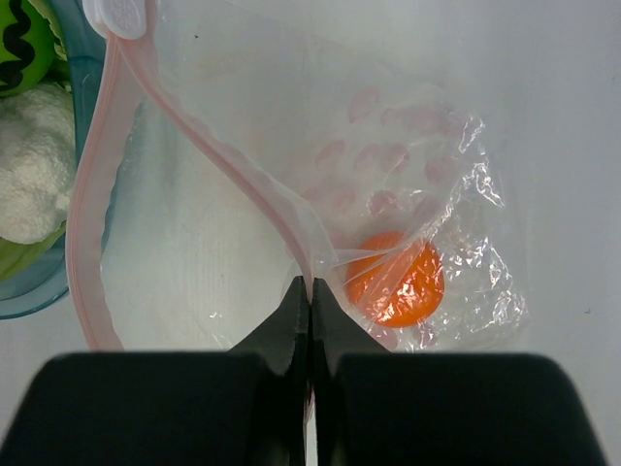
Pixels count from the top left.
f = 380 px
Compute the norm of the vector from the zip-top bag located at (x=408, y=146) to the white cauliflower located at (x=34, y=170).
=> 27.4 cm.
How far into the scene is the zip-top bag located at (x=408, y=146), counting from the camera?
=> 31.7 cm.
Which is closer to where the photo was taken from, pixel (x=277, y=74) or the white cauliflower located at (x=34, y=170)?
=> The white cauliflower located at (x=34, y=170).
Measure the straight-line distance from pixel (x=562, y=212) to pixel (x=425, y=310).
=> 14.9 cm.
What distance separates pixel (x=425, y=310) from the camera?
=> 30.8 cm.
